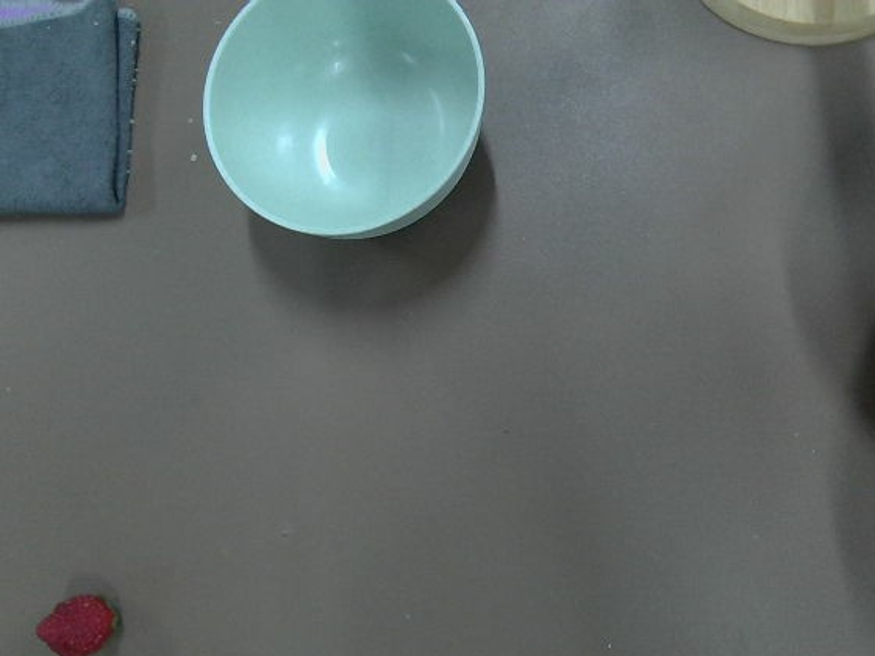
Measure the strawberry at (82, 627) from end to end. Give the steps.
Real span ≈ 3.3 cm
Edges: (58, 603), (102, 647)
Span in pixels = √((102 - 58)² + (647 - 603)²) = 62 px
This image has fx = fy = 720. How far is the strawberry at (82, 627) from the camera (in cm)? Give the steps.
Depth = focal length · real span / span in pixels = 720 · 3.3 / 62 = 38.3 cm
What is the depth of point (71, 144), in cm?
39.7
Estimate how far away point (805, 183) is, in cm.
35.5
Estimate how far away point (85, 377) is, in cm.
39.6
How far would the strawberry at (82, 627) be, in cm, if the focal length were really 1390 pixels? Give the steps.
Depth = focal length · real span / span in pixels = 1390 · 3.3 / 62 = 74.0 cm
